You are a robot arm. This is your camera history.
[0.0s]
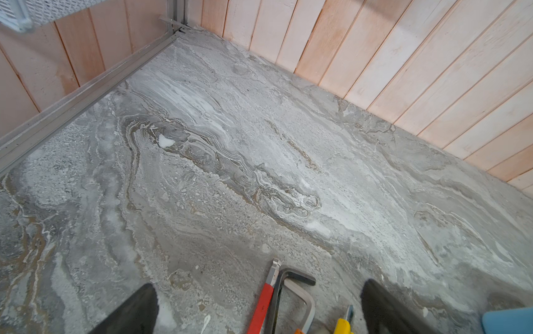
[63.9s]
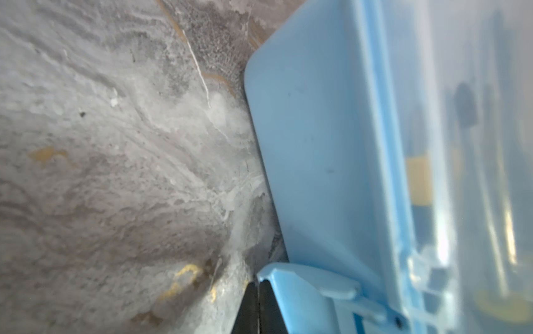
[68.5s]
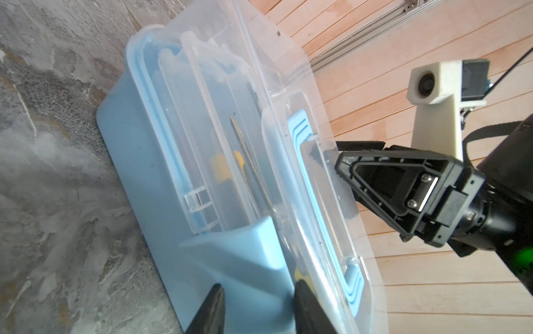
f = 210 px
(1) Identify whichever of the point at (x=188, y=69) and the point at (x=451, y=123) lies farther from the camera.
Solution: Looks like the point at (x=451, y=123).
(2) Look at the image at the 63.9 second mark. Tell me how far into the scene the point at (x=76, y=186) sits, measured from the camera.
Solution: 74 mm or so.
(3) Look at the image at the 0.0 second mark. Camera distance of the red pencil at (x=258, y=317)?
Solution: 194 mm or so.
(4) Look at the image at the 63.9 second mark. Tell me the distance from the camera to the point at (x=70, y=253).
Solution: Looks like 72 mm.
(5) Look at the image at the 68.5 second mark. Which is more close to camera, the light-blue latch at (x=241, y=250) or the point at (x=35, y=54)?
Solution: The light-blue latch at (x=241, y=250).
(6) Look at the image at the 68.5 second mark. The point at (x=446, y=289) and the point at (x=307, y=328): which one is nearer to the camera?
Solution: The nearer one is the point at (x=307, y=328).
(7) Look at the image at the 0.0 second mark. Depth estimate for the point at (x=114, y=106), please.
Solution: Approximately 279 mm.
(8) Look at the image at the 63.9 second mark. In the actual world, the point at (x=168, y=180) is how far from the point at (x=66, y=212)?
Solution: Roughly 36 mm.
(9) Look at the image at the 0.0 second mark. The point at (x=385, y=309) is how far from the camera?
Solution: That's 77 mm.
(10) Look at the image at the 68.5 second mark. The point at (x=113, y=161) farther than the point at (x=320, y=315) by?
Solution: The point at (x=113, y=161) sits 76 mm further back.
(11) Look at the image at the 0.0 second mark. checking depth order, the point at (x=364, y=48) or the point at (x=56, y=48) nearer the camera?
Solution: I'd say the point at (x=56, y=48).
